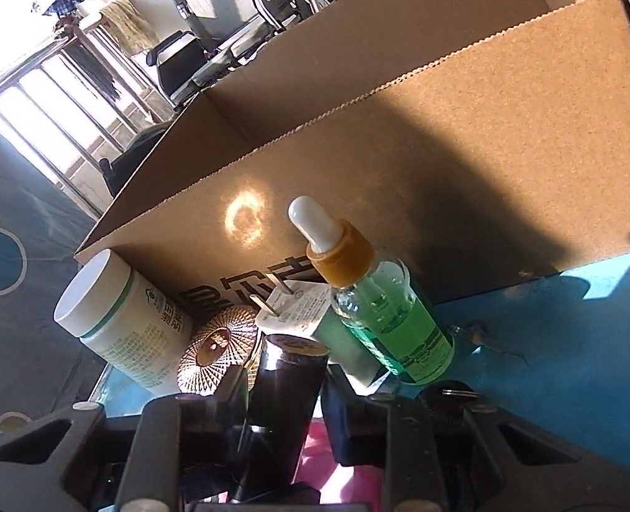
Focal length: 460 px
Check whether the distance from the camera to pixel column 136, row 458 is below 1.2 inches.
nope
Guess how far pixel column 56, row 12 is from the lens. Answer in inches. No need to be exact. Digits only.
54
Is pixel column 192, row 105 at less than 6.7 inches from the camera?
nope
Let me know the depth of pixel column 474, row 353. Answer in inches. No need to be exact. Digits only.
7
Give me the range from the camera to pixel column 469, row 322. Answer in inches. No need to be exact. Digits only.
8
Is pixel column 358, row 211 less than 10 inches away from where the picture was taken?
yep
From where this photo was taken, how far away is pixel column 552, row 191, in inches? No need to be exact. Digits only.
6
